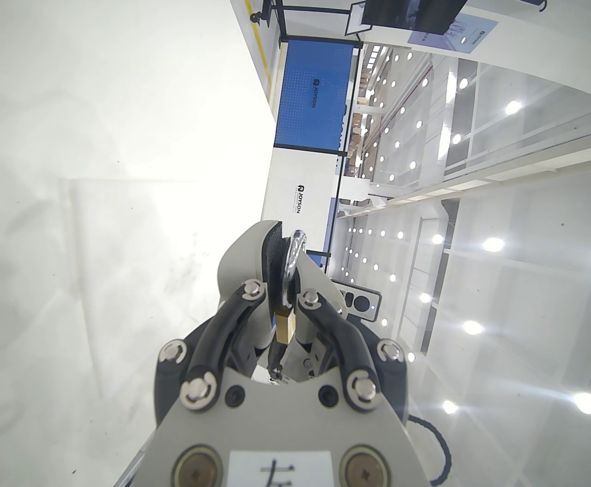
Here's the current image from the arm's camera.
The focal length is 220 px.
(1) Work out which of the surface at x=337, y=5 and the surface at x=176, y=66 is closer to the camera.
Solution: the surface at x=176, y=66
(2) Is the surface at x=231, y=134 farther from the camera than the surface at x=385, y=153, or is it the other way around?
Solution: the surface at x=385, y=153
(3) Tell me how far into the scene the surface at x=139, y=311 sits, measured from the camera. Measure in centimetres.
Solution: 22.0 centimeters
